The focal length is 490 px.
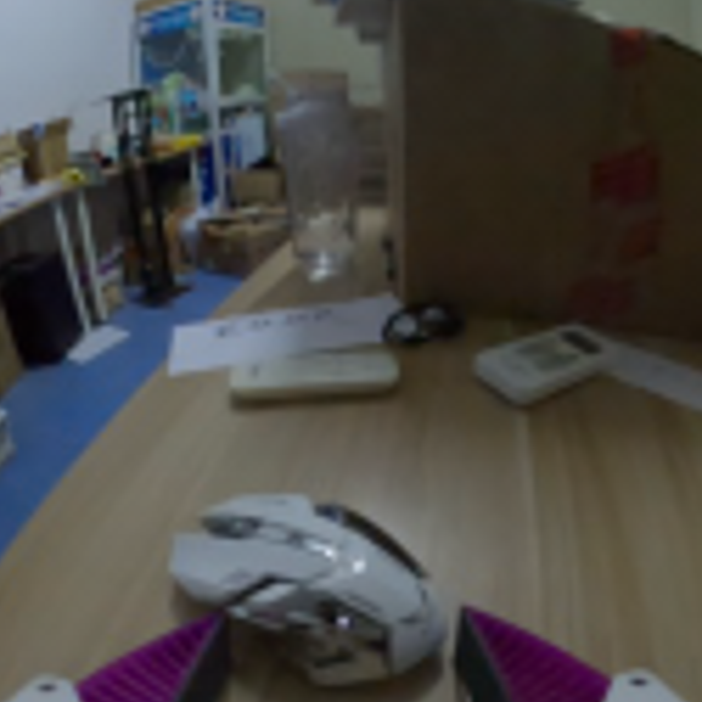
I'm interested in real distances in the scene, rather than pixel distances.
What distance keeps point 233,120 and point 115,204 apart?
41.59 inches

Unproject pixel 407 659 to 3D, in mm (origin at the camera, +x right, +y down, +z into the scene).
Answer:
(23, 117, 161)

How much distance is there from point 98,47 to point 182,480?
3.39m

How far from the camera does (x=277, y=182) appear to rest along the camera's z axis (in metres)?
3.05

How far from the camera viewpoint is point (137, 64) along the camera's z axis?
280.9 centimetres

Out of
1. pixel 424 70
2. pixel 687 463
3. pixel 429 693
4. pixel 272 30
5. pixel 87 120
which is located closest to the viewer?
pixel 429 693

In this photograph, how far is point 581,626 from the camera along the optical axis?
0.18m

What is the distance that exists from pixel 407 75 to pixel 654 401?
327mm

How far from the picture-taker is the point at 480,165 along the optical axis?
390 millimetres

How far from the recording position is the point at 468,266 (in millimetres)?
440

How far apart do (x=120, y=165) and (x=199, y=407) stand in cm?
241.8

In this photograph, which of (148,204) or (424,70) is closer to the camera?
(424,70)

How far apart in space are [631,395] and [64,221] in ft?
7.54

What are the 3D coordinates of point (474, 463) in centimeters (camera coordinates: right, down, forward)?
(7.5, 6.6, 28.4)

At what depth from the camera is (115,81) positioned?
105.02 inches

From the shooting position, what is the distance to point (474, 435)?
306 millimetres

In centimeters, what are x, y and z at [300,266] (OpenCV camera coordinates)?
(-5.8, -10.1, 57.4)

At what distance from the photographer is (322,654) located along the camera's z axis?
0.16 meters

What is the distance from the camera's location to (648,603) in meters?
0.19

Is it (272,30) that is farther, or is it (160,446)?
(272,30)

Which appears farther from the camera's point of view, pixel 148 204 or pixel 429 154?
pixel 148 204

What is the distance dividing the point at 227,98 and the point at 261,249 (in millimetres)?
1351

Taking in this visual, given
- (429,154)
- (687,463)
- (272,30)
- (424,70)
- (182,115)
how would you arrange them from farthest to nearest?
(272,30) → (182,115) → (429,154) → (424,70) → (687,463)
